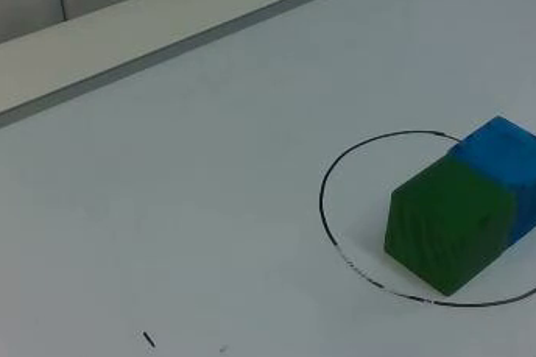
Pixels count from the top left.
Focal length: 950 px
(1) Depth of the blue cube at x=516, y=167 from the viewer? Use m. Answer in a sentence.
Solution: That's 0.527 metres.
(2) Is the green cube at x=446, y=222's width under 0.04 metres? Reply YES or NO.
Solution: NO
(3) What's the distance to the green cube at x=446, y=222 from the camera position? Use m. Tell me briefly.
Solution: 0.500 metres.
